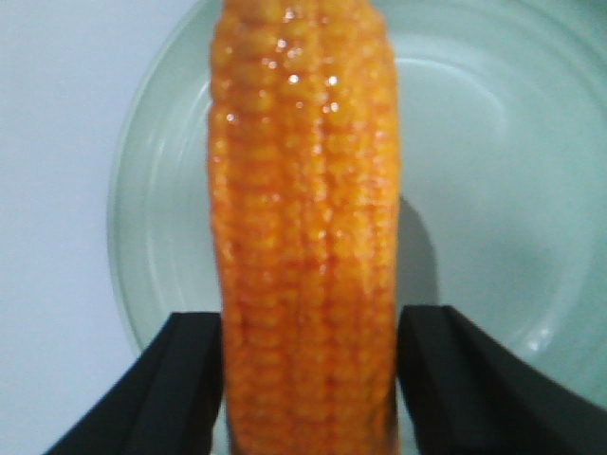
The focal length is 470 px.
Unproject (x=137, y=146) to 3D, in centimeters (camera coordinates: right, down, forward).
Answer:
(-6.1, -2.6, 17.7)

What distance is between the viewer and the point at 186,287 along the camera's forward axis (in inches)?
7.39

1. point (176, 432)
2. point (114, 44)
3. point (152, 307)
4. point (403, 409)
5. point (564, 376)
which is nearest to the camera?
point (176, 432)

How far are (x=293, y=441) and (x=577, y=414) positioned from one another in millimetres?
53

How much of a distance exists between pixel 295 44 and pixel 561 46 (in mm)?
110

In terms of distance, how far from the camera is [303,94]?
0.088 m

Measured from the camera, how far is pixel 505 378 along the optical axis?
0.082m

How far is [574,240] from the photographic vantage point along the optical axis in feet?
0.509

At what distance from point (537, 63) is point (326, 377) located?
12.8cm

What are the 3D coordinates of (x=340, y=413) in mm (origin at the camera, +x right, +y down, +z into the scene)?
(8, 40, 95)

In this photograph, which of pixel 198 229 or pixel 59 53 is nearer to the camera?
pixel 198 229

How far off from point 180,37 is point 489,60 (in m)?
0.110

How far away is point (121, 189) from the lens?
0.178 metres

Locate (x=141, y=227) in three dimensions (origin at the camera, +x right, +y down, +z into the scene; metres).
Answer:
(-0.061, 0.004, 0.181)

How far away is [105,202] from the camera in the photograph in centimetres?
21.3

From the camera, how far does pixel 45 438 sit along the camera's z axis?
0.725ft

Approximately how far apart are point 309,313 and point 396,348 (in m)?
0.030

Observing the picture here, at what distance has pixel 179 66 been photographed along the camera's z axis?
0.174m

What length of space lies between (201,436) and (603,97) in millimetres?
153

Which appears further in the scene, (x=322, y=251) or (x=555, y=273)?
(x=555, y=273)

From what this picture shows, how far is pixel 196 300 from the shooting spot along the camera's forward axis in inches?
7.41

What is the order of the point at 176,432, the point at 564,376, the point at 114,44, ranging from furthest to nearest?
1. the point at 114,44
2. the point at 564,376
3. the point at 176,432
